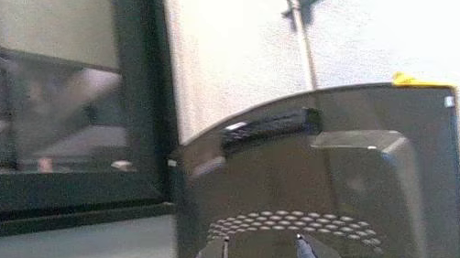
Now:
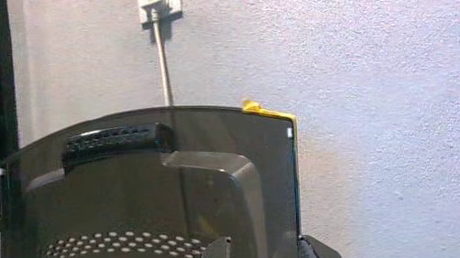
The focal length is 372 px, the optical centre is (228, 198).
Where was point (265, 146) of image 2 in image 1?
[419, 119]
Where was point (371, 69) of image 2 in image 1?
out of view
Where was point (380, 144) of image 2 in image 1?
out of view
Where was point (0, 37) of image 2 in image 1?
[164, 49]
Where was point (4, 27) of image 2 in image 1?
[166, 40]
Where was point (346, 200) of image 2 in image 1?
out of view
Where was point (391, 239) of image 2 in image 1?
out of view
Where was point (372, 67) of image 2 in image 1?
out of view
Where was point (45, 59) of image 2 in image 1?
[199, 62]
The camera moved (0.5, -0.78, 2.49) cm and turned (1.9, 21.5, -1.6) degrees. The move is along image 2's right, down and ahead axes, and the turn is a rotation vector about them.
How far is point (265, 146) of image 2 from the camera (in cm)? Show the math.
In image 1: (419, 119)
Lens distortion: small
Corrected for the turn = (419, 119) rotated by (-1.9, -21.5, 1.6) degrees = (266, 143)
Disparity in y = 143 - 146 = -3 px, too small to triangulate
Estimated depth ≈ 37.2 cm
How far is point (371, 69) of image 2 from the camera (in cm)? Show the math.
In image 1: out of view, so can't triangulate
Estimated depth ≈ 51.0 cm
